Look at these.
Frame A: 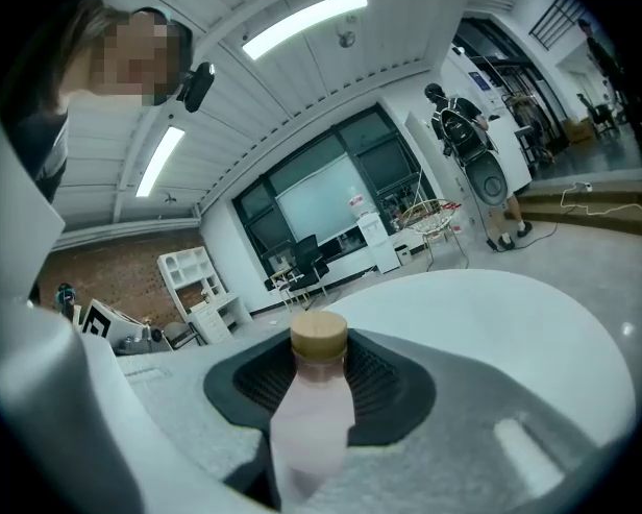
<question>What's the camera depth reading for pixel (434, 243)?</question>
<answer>1.96 meters</answer>
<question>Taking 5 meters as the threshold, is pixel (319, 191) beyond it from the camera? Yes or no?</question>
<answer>no</answer>
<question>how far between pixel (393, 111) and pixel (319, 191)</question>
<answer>1.86 meters</answer>
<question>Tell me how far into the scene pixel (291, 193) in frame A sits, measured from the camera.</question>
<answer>2.91 meters</answer>
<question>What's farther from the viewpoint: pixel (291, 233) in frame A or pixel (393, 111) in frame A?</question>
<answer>pixel (291, 233) in frame A</answer>
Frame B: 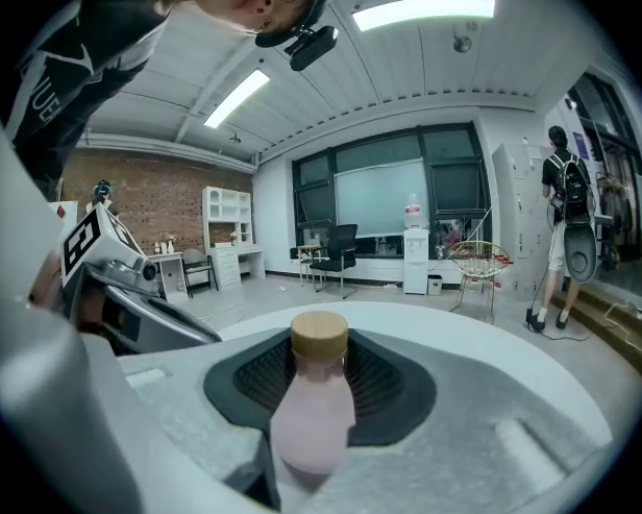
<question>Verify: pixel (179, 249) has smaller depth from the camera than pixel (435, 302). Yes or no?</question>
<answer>no</answer>
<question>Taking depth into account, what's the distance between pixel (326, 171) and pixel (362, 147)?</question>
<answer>0.84 meters</answer>
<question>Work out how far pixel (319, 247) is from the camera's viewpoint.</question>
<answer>2.40 meters</answer>
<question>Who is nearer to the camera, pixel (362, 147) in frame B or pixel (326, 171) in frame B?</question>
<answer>pixel (362, 147) in frame B</answer>
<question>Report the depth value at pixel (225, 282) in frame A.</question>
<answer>3.37 meters</answer>
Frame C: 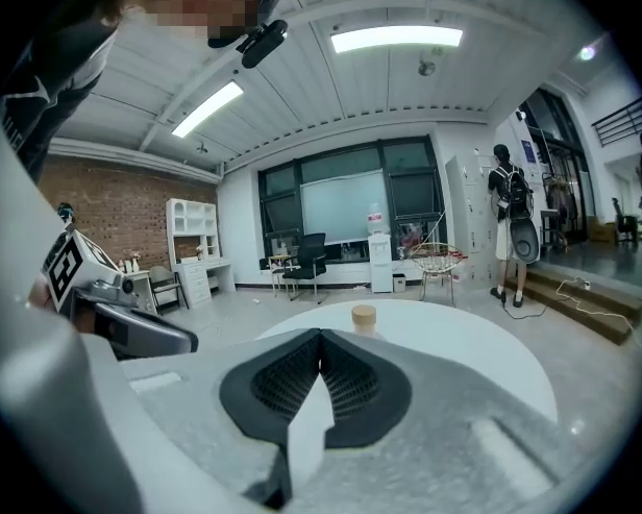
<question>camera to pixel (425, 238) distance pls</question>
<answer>2.46 meters</answer>
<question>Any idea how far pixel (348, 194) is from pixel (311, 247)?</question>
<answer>1.27 meters</answer>
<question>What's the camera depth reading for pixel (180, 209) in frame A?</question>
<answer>2.74 meters</answer>
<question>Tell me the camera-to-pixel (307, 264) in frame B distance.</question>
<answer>2.58 meters</answer>
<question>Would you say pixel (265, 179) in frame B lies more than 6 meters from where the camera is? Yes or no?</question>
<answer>no</answer>
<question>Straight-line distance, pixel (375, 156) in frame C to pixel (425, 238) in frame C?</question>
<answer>1.75 meters</answer>
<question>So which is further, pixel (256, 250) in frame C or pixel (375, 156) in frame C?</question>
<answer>pixel (256, 250) in frame C</answer>
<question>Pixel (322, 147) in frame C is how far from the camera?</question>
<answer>2.63 meters</answer>
